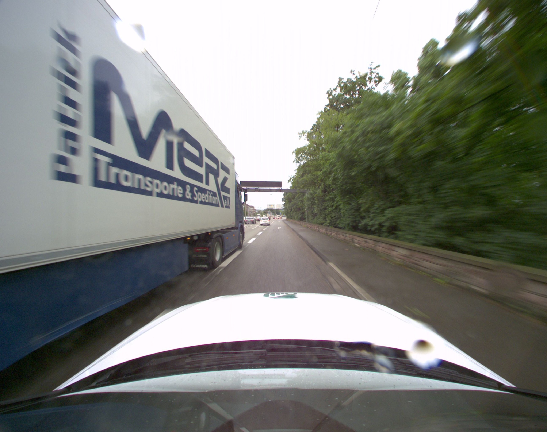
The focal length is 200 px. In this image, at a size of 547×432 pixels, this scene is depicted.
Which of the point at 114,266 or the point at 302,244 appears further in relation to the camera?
the point at 302,244

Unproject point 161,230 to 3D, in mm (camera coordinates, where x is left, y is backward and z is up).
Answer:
(1921, -3404, -249)

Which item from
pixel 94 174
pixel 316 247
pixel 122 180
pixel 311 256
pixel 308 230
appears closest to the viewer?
pixel 94 174

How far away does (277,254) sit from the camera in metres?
8.25

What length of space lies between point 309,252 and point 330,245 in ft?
6.59

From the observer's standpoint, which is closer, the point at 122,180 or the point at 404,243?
the point at 122,180

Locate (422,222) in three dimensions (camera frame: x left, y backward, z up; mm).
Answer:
(-4196, -5905, -209)

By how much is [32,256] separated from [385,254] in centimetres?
765

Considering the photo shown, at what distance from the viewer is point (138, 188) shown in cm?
292

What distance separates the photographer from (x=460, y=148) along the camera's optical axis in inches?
214

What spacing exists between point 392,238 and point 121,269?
28.6ft

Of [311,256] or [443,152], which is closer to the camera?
[443,152]

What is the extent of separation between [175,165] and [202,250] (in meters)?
2.22

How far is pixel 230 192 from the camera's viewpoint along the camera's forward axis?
7.71 meters

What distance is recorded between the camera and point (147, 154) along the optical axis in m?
3.03

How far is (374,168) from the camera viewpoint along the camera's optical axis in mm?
8936

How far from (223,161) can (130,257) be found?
485cm

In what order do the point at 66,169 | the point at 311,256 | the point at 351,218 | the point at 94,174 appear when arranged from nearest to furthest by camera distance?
the point at 66,169
the point at 94,174
the point at 311,256
the point at 351,218

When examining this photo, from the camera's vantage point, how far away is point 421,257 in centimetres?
514

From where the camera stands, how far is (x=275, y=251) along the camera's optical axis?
8.95 meters

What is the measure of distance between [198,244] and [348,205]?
34.3ft

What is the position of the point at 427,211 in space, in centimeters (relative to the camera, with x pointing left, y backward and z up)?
(-424, -578, 9)

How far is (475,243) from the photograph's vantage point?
4422 millimetres
